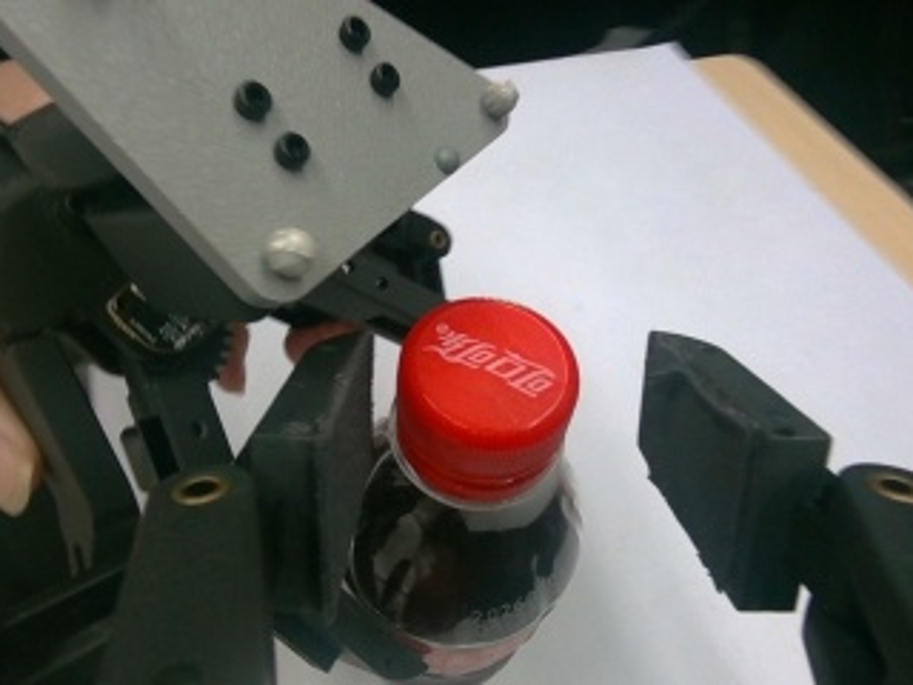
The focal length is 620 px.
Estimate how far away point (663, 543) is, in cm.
29.1
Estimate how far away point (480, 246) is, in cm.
39.1
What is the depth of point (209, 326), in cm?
9.9
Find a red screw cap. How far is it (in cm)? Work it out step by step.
Position in the image: (486, 389)
Edge pixels: (487, 298), (487, 503)
Size in the image = 503 - 298 = 205 px
True size ≈ 3.1 cm
Depth = focal length × true size / size in the image = 620 × 3.1 / 205 = 9.4 cm
